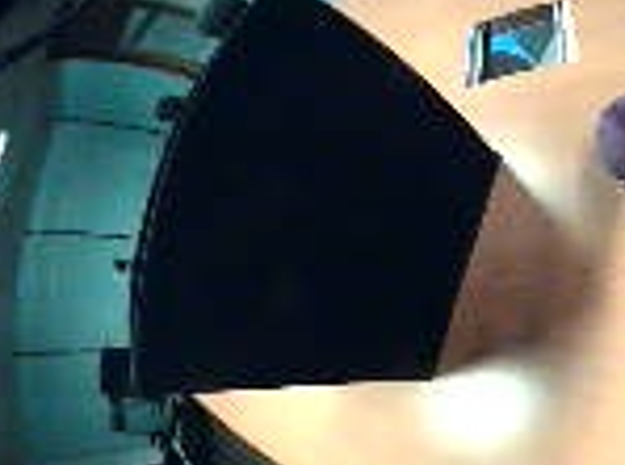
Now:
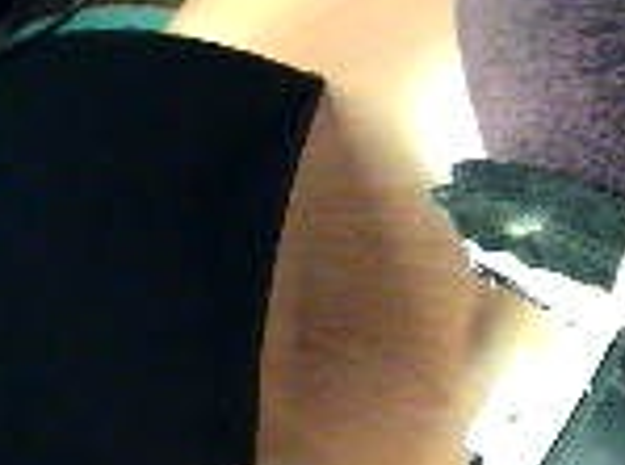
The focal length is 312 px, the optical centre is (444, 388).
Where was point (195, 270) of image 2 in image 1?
[452, 230]
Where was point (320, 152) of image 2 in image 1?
[507, 191]
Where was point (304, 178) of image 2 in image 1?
[497, 201]
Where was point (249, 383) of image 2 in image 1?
[451, 308]
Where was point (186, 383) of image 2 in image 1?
[431, 291]
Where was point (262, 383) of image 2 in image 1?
[458, 310]
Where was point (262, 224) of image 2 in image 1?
[476, 219]
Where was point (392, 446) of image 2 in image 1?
[563, 304]
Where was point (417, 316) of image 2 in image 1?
[572, 246]
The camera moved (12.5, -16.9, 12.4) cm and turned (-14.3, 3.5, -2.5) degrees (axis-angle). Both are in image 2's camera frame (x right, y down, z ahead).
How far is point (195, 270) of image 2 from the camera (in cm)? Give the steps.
Match in image 1: (452, 230)
Lens distortion: too large to triangulate
Depth ≈ 12.5 cm
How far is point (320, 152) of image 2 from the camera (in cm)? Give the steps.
Match in image 1: (507, 191)
Lens distortion: too large to triangulate
Depth ≈ 12.5 cm
